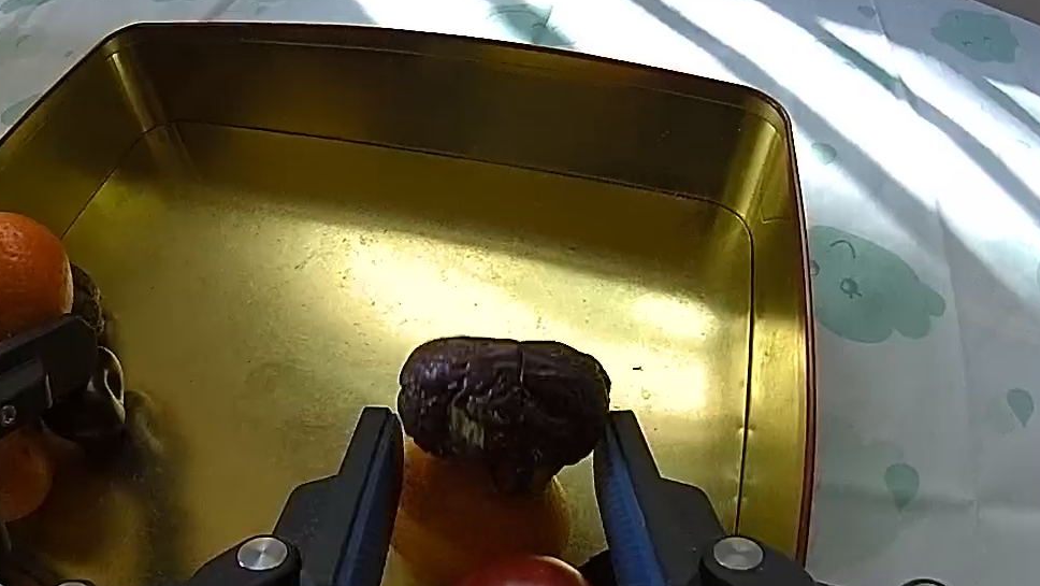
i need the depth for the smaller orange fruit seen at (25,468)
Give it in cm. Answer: roughly 13.1 cm
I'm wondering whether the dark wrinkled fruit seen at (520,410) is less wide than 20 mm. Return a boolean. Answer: false
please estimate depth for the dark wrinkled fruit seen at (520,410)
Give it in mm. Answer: roughly 105 mm
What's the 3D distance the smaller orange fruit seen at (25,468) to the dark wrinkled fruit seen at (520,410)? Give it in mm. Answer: roughly 130 mm
